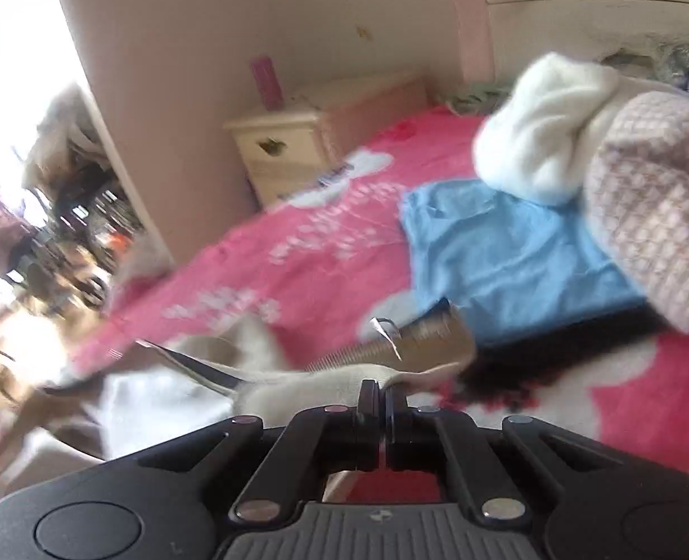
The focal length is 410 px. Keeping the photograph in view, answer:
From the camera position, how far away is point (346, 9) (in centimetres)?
114.1

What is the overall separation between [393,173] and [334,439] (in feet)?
1.861

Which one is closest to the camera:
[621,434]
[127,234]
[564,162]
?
[621,434]

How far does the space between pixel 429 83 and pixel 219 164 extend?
31.94 inches

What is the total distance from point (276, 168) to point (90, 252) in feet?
3.632

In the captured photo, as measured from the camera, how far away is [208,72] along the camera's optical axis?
132.1 centimetres

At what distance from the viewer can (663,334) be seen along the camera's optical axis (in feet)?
0.801

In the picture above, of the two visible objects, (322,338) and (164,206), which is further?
(164,206)

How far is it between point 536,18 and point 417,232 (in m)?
0.614

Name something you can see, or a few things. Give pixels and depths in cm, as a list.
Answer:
- cream nightstand (295, 144): 104.3 cm
- folded blue cloth (504, 263): 34.4 cm

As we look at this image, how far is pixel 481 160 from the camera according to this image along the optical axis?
0.479 m

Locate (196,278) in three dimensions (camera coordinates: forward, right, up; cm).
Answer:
(57.3, -21.2, 0.2)

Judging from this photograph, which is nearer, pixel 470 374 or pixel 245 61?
pixel 470 374

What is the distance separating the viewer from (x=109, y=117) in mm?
1208

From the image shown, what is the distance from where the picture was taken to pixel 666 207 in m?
0.181

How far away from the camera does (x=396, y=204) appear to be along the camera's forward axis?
0.540 m

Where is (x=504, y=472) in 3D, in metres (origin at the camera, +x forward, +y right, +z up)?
(0.065, 0.028, -0.034)

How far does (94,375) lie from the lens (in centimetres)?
41.0
